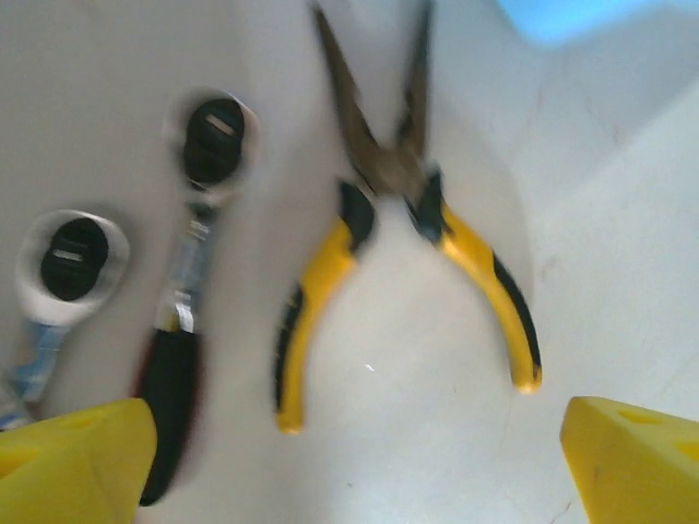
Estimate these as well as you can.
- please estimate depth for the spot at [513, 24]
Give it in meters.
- The spot at [513, 24] sits about 0.151 meters away.
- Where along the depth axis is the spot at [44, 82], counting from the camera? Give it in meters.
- It's about 0.139 meters away.
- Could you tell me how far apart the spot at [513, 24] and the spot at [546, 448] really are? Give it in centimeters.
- About 17.7 centimeters.
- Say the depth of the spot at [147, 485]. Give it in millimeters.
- Depth: 156 millimeters.
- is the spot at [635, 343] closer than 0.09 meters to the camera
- No.
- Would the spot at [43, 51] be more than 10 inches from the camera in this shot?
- No.
